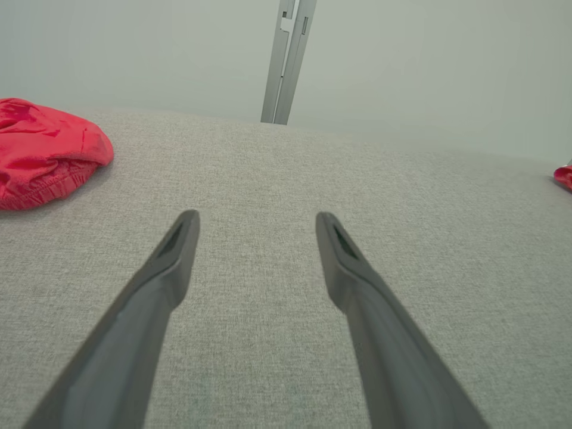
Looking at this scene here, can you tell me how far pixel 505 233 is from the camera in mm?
323

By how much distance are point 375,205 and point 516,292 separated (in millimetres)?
133

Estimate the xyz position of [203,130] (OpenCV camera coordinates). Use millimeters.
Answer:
(-111, -115, 377)

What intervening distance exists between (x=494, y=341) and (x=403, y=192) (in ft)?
0.55

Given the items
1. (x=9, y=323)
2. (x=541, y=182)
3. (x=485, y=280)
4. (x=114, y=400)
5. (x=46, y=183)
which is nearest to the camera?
(x=114, y=400)

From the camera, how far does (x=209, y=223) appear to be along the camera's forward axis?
9.29 inches

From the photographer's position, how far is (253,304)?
7.62 inches

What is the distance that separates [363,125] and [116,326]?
0.84 m

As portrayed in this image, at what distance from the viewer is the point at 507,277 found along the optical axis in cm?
27.1

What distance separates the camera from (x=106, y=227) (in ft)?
0.68

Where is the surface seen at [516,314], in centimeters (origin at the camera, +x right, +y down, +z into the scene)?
(17.7, 7.7, 24.2)

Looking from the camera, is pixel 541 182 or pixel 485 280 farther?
pixel 541 182

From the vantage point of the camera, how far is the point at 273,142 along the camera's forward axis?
0.38 metres

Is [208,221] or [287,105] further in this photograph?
[287,105]

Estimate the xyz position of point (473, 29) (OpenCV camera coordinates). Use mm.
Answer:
(442, -436, 703)

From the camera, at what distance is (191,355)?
162 mm

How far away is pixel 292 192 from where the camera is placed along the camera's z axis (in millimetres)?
294

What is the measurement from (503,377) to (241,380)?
0.17 meters

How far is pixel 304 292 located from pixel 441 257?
0.451ft

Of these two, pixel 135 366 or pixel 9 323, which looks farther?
pixel 9 323

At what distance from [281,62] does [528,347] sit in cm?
67.0

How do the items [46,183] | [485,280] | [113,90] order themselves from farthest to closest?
[113,90] > [485,280] > [46,183]

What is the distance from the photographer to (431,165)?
0.43m
